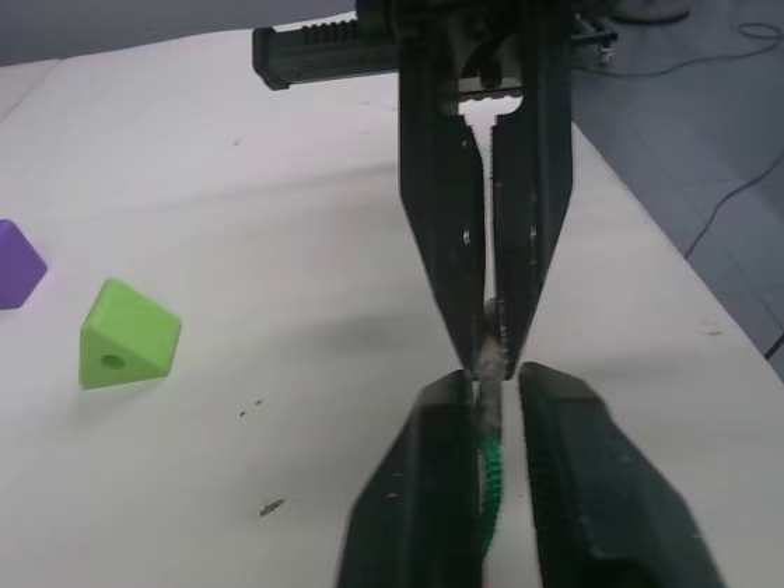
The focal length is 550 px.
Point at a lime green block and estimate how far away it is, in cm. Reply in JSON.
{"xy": [128, 333], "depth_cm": 19.5}
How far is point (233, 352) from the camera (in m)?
0.210
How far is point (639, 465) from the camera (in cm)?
7.0
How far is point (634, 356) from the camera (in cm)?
18.9
